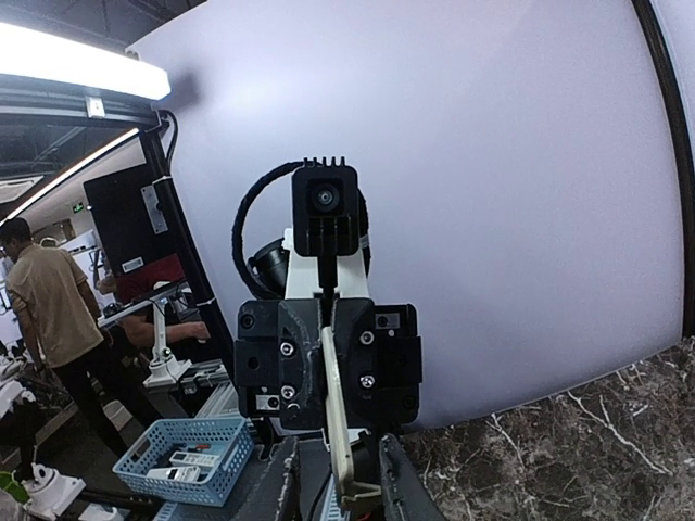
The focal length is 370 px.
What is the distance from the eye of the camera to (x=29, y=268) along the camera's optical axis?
138.2 centimetres

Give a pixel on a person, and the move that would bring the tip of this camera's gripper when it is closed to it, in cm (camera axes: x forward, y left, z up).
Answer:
[43,315], offset (132.0, 143.4, -21.2)

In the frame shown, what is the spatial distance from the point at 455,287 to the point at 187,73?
24.98 inches

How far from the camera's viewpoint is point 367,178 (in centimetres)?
61.5

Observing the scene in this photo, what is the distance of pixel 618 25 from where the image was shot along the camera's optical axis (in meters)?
0.48

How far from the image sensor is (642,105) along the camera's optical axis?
51.2cm

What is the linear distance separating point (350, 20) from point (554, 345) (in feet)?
2.36

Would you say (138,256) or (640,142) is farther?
(138,256)

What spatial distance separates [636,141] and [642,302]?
0.33 meters

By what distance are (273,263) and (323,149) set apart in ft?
1.27

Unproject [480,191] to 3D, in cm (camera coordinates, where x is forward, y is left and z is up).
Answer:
(59.7, -24.4, 11.9)

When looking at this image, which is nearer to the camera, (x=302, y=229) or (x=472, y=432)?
(x=302, y=229)

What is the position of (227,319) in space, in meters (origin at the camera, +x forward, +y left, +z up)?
(0.721, 0.221, -0.117)

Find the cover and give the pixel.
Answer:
(339, 424)

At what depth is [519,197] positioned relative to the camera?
0.59 metres

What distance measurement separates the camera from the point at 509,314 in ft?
2.10

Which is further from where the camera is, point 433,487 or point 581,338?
point 581,338

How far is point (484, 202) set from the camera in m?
0.60

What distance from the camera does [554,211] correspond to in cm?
58.7
